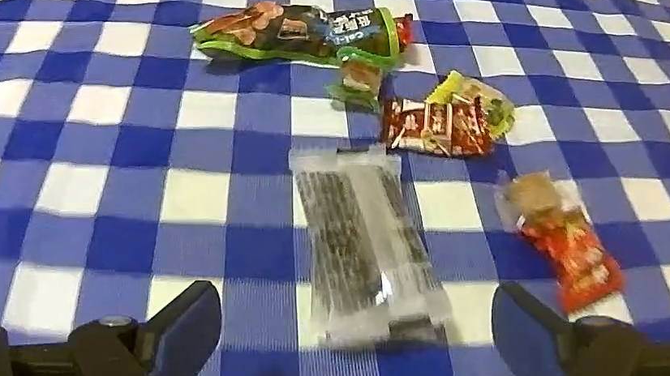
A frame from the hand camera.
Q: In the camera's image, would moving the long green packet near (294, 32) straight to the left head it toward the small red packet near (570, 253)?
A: No.
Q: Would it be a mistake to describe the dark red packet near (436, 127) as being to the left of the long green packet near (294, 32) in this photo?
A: Yes.
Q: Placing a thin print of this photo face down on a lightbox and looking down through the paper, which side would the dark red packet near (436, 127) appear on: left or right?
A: Left.
